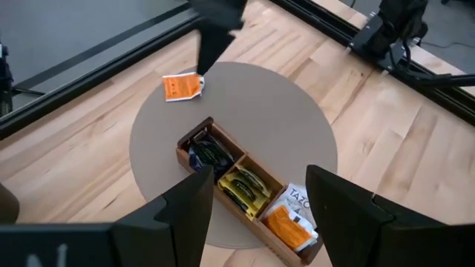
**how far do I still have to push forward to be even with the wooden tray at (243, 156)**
About 242 mm along the axis.

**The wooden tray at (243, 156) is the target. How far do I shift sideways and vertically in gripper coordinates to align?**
It's 6 mm left and 101 mm down in the gripper's frame.

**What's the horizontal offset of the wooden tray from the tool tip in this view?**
Close to 6 mm left.

